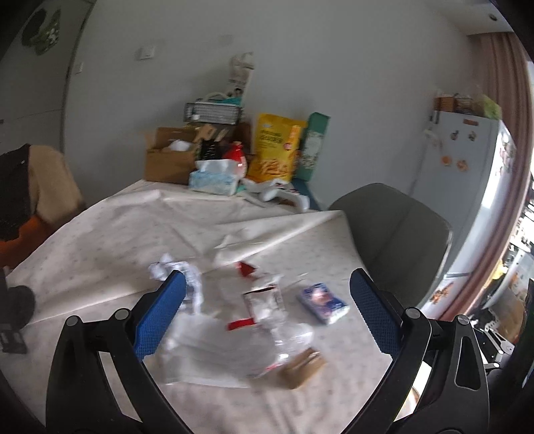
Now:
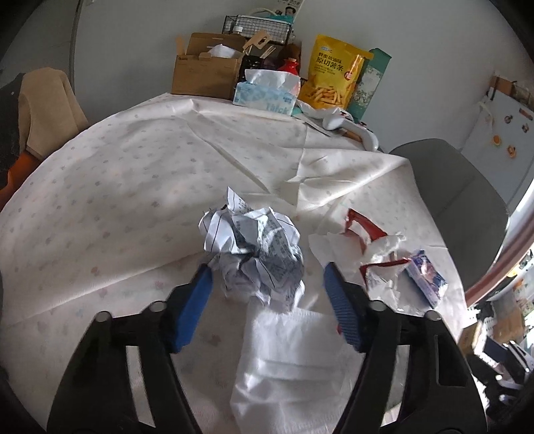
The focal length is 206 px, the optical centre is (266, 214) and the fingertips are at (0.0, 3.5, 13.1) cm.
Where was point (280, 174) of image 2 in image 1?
[211, 243]
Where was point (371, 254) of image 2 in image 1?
[253, 287]
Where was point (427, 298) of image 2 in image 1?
[317, 317]
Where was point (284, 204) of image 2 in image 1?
[204, 262]
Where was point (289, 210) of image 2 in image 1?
[207, 265]
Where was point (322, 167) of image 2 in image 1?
[244, 235]
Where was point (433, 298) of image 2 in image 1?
[321, 316]
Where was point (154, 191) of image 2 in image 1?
[133, 256]
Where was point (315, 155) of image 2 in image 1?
[240, 227]
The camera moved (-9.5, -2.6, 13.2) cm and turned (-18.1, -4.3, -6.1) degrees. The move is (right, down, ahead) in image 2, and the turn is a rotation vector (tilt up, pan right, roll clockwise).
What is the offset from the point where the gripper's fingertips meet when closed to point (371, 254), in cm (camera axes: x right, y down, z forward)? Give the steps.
Same point in image 1: (253, 287)
Lens distortion: too large to triangulate
Depth ≈ 16.1 cm
Right of the camera ≈ 9.2 cm
Down from the camera ≈ 3.6 cm
Offset = (right, down, depth) - fingertips = (9.2, 3.6, 16.1) - (0.0, 3.5, 13.1) = (9.2, 0.1, 3.0) cm
Between the fingers? no
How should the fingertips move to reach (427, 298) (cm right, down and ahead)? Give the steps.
Same point in image 1: (317, 317)
Lens distortion: too large to triangulate
Depth ≈ 16.5 cm
Right of the camera ≈ 18.2 cm
Down from the camera ≈ 9.6 cm
Offset = (right, down, depth) - fingertips = (18.2, 9.6, 16.5) - (0.0, 3.5, 13.1) = (18.2, 6.1, 3.4) cm
Between the fingers? no
